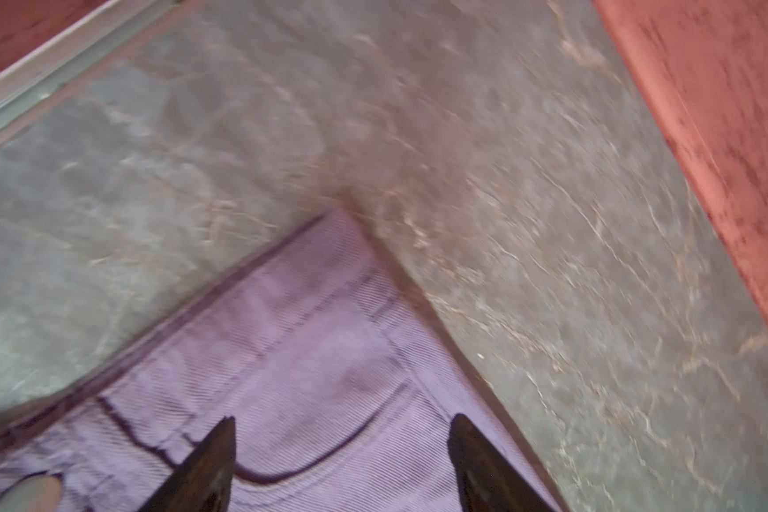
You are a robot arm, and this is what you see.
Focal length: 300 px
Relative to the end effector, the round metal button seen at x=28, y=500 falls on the left.
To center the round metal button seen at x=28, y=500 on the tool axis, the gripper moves 13.5 cm left and 5.4 cm down.
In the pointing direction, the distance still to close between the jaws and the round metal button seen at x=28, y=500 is 0.8 cm.
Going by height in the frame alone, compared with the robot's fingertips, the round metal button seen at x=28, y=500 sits lower.
